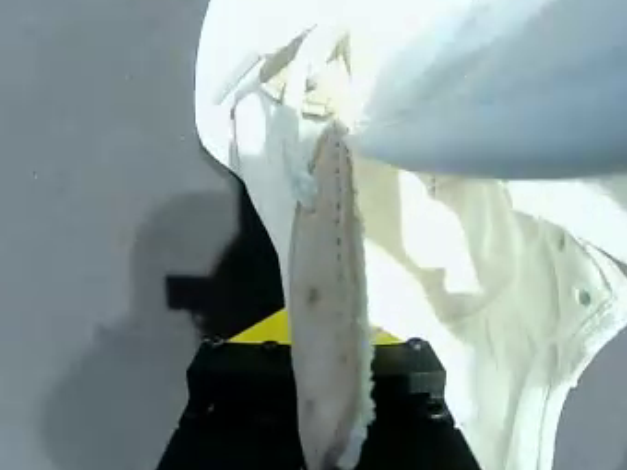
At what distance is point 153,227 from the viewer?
17.1 cm

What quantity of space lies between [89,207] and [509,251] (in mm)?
199

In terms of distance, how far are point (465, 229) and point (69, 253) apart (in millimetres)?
188

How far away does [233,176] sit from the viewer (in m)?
0.173

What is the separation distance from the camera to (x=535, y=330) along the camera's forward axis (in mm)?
171

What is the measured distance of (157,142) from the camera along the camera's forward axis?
0.169 m

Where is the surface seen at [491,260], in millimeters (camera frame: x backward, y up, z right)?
(-164, -14, 80)

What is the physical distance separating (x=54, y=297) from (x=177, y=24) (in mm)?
153

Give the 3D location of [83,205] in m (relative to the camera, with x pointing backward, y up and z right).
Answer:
(-0.167, 0.010, -0.112)

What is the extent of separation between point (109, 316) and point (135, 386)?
0.038m

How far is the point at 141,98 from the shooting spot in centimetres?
16.6

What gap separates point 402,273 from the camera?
0.536ft

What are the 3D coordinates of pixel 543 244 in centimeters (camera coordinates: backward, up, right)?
(-16.2, -0.8, 10.8)

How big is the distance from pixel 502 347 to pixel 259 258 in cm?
12.6

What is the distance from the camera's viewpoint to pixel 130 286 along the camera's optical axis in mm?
172

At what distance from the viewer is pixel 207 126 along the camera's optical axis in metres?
0.167

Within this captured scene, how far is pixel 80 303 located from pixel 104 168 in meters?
0.069

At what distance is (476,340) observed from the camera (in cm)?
17.2
